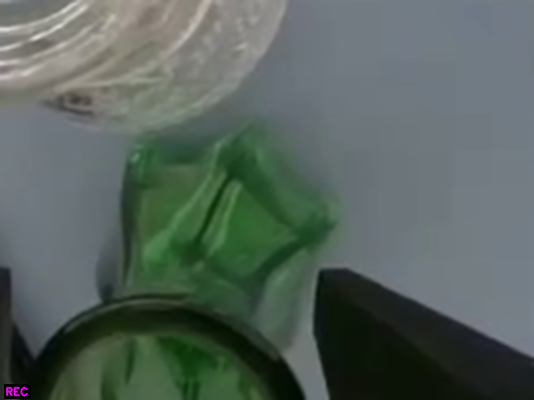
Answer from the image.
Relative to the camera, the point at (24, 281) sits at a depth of 0.221 meters.
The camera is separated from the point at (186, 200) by 0.202 meters.
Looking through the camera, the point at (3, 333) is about 0.091 meters away.
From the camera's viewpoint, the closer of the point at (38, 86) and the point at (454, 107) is the point at (38, 86).
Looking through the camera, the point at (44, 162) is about 0.214 meters away.
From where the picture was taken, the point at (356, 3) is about 0.208 meters away.
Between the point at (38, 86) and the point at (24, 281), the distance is 0.147 meters.
